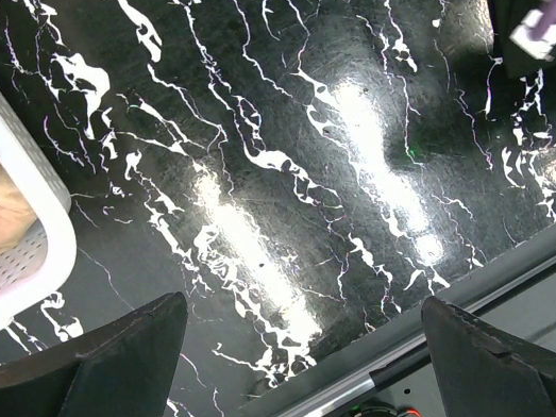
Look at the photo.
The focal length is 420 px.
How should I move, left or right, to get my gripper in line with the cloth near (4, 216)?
Left.
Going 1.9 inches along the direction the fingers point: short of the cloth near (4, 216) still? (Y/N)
Y.
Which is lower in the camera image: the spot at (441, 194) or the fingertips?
The fingertips.
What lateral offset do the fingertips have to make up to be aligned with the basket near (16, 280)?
165 millimetres left.
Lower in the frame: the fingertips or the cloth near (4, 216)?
The fingertips.
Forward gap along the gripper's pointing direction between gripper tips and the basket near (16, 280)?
Roughly 56 millimetres.
